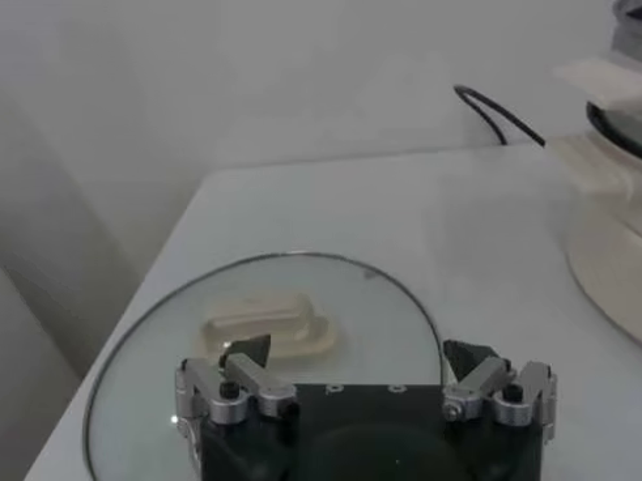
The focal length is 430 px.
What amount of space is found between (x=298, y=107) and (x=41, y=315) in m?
0.639

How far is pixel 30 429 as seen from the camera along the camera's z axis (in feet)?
2.030

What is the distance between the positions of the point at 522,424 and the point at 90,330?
2.886 ft

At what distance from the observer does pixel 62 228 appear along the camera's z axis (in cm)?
72.2

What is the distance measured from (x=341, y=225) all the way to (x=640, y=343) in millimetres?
307

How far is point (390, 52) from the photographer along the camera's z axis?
1.860 ft

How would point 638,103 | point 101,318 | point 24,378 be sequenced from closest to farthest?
1. point 638,103
2. point 24,378
3. point 101,318

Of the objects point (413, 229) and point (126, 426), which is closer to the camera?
point (126, 426)

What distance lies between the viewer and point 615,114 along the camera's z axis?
0.977ft

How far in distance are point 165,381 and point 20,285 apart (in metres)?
0.611

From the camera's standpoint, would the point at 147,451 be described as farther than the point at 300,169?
No

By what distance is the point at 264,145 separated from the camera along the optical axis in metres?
0.645

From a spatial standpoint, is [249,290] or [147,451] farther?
[249,290]

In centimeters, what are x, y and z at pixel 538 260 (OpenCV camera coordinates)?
(21.5, 2.0, 41.8)

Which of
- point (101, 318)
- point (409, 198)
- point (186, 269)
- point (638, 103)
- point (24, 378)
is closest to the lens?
point (638, 103)

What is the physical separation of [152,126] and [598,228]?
0.572 meters

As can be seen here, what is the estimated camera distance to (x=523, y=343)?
0.342 meters

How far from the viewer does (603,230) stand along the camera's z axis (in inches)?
13.00

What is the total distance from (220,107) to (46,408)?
0.514 meters

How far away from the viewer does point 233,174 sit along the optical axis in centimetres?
65.2

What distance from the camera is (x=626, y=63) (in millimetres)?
266

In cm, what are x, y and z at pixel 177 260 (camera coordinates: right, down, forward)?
(-16.1, 2.3, 48.9)

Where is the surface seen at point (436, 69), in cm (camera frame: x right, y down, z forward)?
(15.6, -23.1, 57.7)
